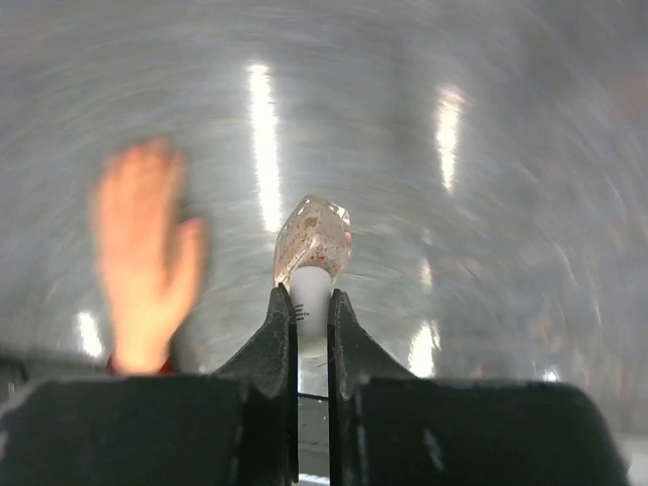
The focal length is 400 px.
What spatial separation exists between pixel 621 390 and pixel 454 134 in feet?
0.820

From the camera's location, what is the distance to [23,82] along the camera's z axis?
0.290 metres

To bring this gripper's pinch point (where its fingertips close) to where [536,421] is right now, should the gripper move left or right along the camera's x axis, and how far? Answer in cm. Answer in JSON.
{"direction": "right", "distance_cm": 2.0}

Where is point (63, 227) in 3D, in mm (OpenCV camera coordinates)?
(-227, -15, 345)

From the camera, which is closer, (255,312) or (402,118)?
(402,118)

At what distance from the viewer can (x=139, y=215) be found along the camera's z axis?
298 millimetres

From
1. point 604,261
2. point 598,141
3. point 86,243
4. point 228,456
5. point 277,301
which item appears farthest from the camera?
point 86,243

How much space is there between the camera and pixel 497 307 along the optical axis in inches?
11.85

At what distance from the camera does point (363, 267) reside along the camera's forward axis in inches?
12.08

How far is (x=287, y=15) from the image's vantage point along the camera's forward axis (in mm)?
239

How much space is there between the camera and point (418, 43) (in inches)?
9.16

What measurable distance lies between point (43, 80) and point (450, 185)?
0.302 meters

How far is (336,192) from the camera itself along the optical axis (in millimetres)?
284

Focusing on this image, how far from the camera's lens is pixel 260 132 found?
274 mm

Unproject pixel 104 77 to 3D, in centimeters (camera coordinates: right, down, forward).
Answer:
(-15.4, -11.8, 27.7)

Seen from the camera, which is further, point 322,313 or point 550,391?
point 322,313

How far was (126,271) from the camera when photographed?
0.307 meters

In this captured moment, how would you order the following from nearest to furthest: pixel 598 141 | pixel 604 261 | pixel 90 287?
pixel 598 141
pixel 604 261
pixel 90 287

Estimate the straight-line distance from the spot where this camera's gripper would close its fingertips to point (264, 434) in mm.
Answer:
99

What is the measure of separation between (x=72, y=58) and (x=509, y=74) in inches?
11.46

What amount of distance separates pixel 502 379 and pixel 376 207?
0.185 m

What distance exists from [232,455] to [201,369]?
38.8 cm

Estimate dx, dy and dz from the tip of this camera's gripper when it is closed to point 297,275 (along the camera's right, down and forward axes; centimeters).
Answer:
(-0.8, -0.9, 0.2)

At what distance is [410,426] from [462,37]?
0.248m

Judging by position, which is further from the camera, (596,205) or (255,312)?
(255,312)

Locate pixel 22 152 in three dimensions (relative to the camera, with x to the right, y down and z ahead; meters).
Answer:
(-0.243, -0.074, 0.318)

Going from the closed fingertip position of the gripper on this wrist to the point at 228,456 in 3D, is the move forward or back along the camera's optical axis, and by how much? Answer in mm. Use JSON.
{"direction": "back", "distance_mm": 115}
